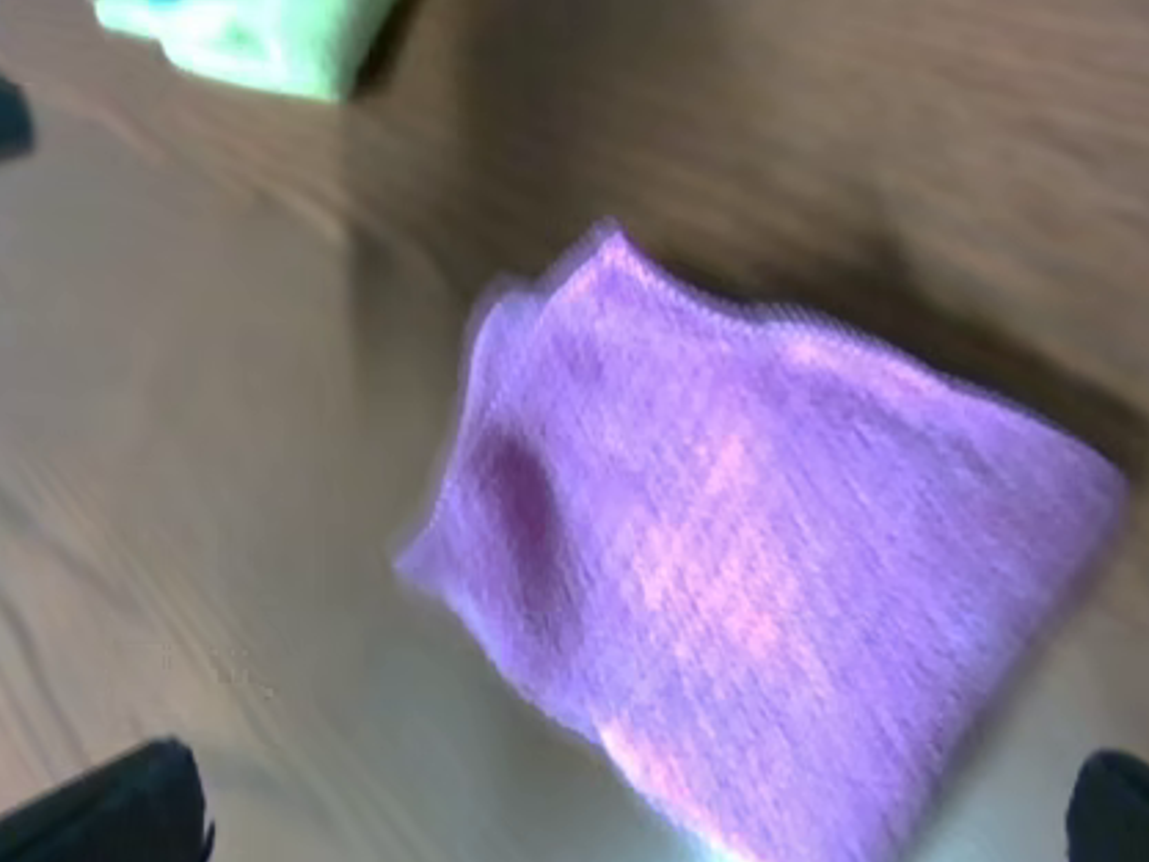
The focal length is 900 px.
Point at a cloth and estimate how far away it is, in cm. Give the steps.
Pixel: (759, 541)
Edges: (470, 366), (981, 702)
Size in pixels = √((981 - 470)² + (702 - 366)²) = 612 px
Physical size ≈ 14.6 cm
Distance = focal length × physical size / size in pixels = 900 × 14.6 / 612 = 21.5 cm
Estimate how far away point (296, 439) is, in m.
0.352
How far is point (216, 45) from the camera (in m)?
0.396
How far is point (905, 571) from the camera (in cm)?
18.7
